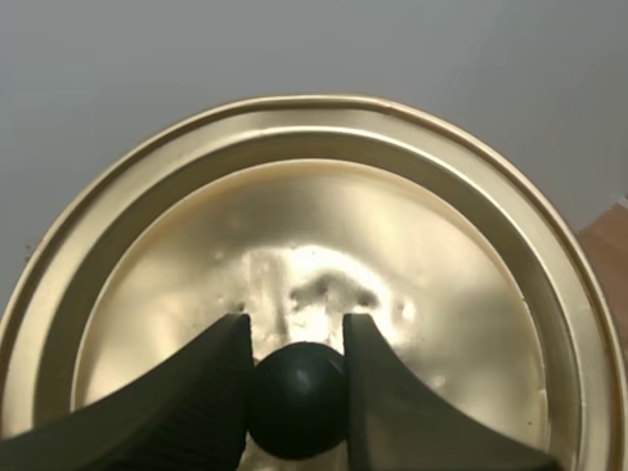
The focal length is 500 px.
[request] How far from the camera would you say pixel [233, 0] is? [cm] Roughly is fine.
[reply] 28 centimetres, roughly.
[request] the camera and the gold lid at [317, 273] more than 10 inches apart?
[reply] No.
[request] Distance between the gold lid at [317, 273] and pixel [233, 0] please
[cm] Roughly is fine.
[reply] Straight line: 21 centimetres.
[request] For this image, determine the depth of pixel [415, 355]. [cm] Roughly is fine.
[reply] Estimated at 14 centimetres.
